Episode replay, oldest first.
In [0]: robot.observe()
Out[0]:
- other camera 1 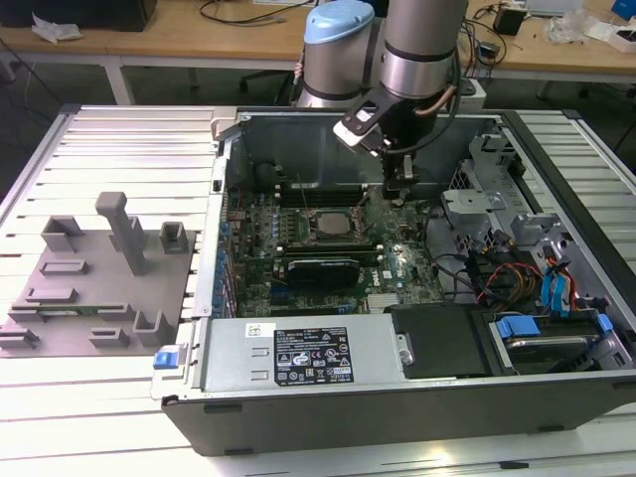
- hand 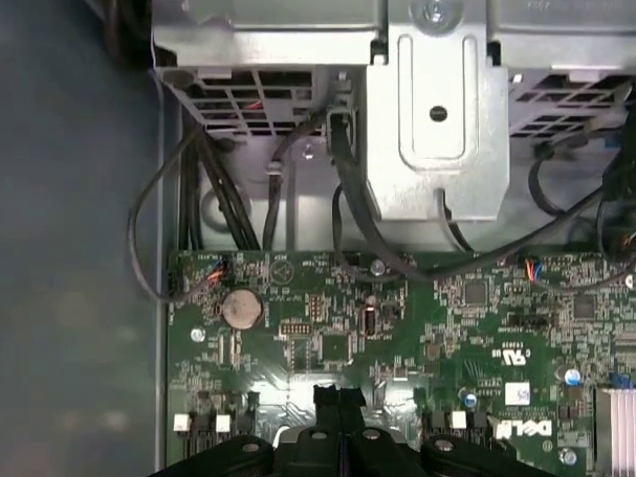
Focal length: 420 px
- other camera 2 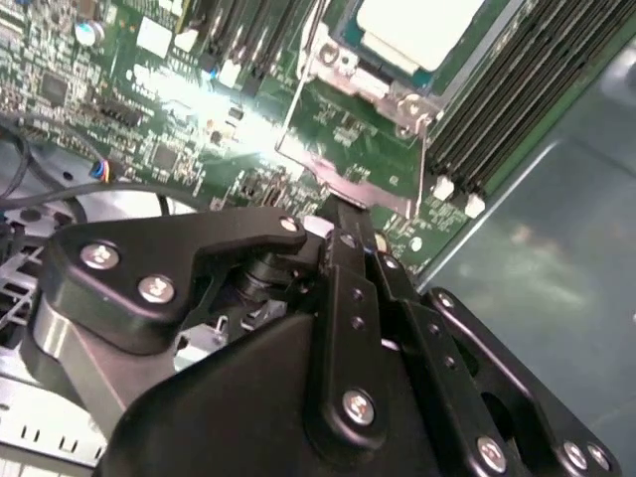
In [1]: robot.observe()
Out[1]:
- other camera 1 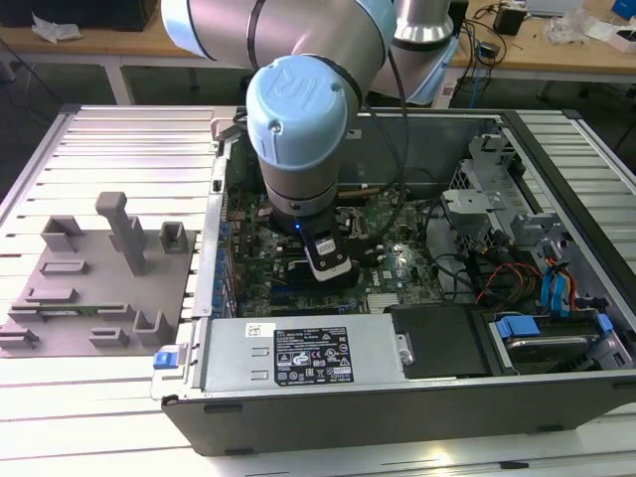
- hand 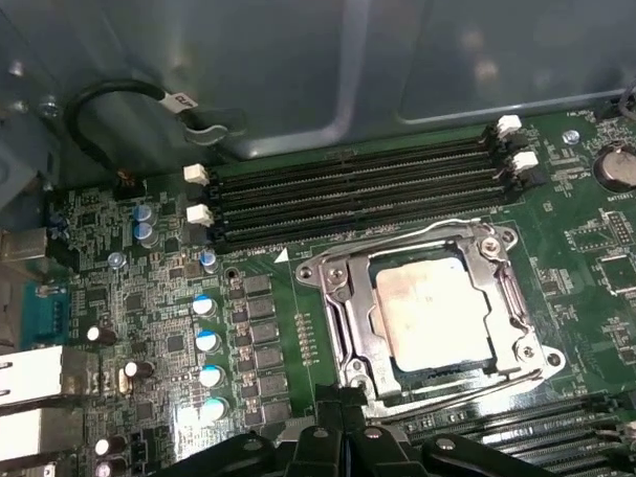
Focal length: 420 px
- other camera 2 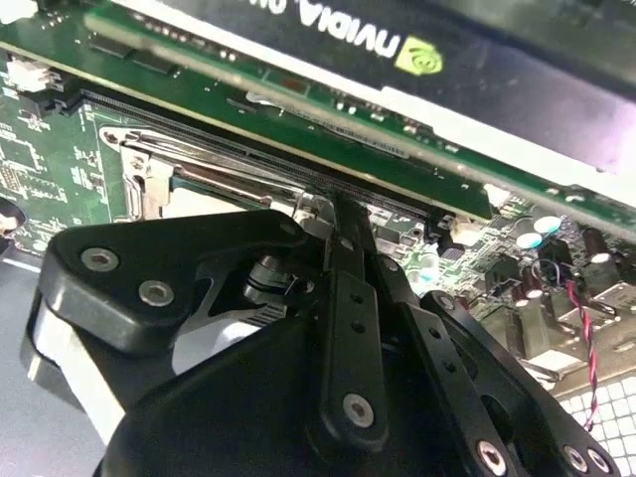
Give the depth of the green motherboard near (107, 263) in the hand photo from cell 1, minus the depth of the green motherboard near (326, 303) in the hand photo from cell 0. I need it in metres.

-0.034 m

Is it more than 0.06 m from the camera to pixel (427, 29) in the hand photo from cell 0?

yes

